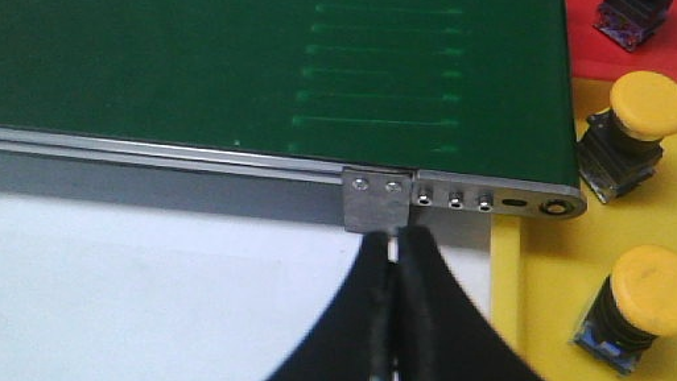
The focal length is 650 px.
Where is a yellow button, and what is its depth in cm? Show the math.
Location: (657, 290)
Edges: (639, 328), (676, 253)
Apparent size = √((676 − 639)² + (328 − 253)²) = 84 px
Real size ≈ 3.6 cm
Distance from the camera = focal length × real size / apparent size = 650 × 3.6 / 84 = 27.9 cm
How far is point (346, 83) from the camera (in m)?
0.323
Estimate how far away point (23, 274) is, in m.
0.333
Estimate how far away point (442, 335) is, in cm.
7.9
